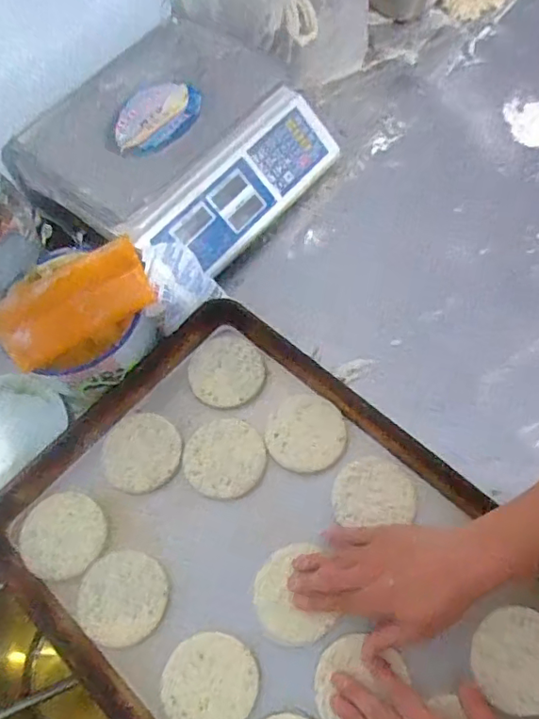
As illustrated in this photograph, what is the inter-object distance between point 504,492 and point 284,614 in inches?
11.10

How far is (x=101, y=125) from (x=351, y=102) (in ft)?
1.302

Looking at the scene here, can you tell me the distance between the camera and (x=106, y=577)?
0.596 meters

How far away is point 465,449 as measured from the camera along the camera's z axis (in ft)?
2.124

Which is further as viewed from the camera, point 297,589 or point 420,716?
point 297,589

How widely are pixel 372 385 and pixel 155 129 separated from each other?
0.455 m

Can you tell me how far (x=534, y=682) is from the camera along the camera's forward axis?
0.514 metres

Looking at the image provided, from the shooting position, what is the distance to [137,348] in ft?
2.184

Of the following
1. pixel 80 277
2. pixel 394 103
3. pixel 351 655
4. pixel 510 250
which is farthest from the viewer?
pixel 394 103

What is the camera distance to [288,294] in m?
0.742

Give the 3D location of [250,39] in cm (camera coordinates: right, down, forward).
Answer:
(-2.7, -45.8, 80.6)

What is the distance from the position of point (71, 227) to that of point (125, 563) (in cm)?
50.5

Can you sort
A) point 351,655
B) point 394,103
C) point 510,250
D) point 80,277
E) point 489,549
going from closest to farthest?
point 489,549
point 351,655
point 80,277
point 510,250
point 394,103

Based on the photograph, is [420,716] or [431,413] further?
[431,413]

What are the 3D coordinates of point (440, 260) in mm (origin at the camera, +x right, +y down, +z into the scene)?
(238, -137, 760)

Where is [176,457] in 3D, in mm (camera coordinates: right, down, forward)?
(-109, 116, 648)

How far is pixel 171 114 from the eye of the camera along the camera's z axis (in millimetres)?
777

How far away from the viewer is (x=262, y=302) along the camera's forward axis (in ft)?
2.384

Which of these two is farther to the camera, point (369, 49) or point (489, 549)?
point (369, 49)

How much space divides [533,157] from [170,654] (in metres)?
0.840

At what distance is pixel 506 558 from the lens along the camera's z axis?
47.1cm

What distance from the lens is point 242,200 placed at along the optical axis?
2.492 feet

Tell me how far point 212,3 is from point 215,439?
613 millimetres
